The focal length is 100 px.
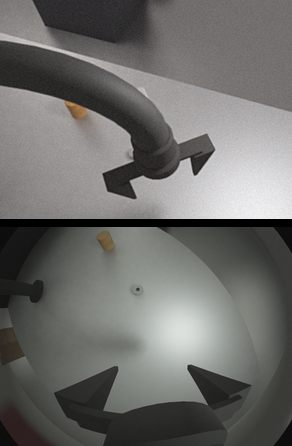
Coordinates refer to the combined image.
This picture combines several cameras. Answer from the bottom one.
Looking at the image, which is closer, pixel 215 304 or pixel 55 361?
pixel 215 304

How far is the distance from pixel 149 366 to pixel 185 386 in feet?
0.443

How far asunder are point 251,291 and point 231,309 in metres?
1.901

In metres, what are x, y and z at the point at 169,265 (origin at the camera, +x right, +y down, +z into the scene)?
(0.061, -0.184, 0.223)

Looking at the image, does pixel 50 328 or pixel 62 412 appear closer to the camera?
pixel 50 328

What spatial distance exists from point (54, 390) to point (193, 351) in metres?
0.558

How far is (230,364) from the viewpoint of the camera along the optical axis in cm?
27.0

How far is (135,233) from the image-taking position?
202 mm

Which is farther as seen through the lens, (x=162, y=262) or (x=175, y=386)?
(x=175, y=386)

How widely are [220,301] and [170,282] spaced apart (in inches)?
6.32

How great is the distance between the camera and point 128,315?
0.243 m

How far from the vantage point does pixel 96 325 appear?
24.6 centimetres

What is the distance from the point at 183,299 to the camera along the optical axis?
0.238 metres

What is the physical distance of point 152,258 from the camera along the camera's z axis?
0.719ft

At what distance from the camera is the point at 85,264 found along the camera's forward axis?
216 millimetres

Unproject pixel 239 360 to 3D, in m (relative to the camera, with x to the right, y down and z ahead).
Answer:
(0.344, 0.088, 0.270)

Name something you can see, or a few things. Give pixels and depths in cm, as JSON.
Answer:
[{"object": "cylinder", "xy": [105, 240], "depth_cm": 16.6}, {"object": "gear", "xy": [136, 288], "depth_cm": 22.2}]

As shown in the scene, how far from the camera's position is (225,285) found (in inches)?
40.81
